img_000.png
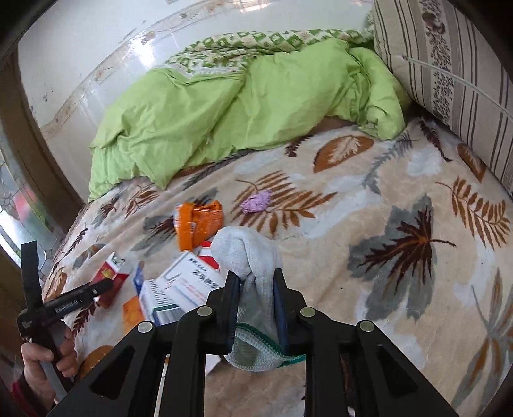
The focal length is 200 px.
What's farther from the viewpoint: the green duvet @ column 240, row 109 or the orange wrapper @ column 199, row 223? The green duvet
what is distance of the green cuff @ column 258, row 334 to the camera 0.101 metres
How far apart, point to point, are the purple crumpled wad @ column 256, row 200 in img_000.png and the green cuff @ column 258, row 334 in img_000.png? 0.208 metres
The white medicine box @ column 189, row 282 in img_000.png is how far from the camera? 0.173 metres
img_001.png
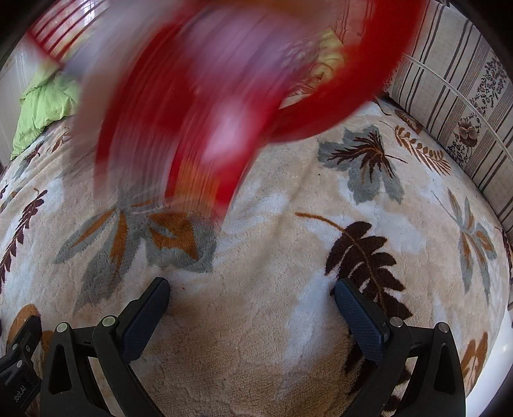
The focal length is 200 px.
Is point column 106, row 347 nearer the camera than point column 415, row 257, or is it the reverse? Point column 106, row 347
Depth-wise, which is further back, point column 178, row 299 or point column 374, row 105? Point column 374, row 105
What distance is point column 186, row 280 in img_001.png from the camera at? 0.106 metres
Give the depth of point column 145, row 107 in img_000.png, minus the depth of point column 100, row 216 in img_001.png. 0.264 metres
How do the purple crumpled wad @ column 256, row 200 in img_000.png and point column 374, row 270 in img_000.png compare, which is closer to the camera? Point column 374, row 270 in img_000.png
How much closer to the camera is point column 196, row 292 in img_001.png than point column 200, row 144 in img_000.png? 0.341 metres
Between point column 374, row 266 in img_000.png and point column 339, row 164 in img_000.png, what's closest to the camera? Point column 374, row 266 in img_000.png
